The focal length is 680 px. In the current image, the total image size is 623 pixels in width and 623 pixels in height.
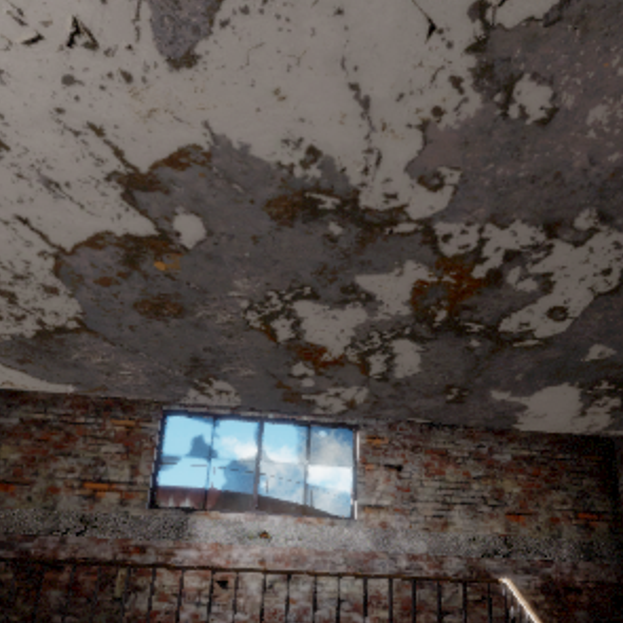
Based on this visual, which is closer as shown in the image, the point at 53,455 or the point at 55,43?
the point at 55,43

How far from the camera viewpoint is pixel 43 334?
4.09 m

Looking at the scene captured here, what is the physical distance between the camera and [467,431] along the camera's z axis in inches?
358

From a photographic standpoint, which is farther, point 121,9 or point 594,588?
point 594,588

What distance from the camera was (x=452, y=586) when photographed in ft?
25.9

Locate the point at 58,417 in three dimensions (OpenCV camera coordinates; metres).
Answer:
(-3.16, 1.41, 8.86)

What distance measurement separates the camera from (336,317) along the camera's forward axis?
3723 mm

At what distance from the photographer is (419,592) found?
7830 millimetres

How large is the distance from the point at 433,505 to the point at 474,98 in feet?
22.6

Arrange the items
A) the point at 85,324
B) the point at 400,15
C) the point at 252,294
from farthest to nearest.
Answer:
the point at 85,324, the point at 252,294, the point at 400,15

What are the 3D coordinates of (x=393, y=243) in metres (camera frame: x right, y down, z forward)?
(0.39, -0.28, 3.18)

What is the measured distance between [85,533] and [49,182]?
242 inches

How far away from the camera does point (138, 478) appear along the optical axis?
8467mm

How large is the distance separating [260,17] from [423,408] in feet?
9.40

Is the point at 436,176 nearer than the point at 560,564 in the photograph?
Yes

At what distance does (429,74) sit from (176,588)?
22.8ft

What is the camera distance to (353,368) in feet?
13.7

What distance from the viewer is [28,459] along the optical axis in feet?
28.0

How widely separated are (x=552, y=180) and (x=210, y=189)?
1391 millimetres

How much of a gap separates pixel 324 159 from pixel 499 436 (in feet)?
23.5

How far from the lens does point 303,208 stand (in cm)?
304

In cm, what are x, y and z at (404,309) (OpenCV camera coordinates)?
(50, 1, 361)

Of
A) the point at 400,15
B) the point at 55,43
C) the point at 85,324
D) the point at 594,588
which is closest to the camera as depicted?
the point at 400,15
